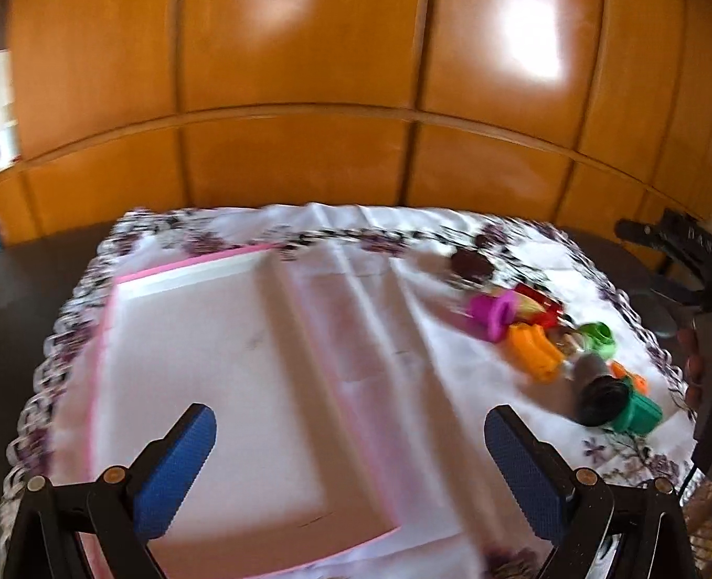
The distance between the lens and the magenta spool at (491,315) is 11.9 inches.
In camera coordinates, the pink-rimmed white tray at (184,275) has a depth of 12.3 inches.
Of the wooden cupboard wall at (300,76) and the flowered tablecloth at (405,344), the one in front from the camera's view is the flowered tablecloth.
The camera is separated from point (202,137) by 17.2 inches.
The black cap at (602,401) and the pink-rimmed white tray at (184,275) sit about 17.3 inches from each other.
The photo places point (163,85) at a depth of 14.2 inches.
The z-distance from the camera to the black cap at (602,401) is 8.7 inches.
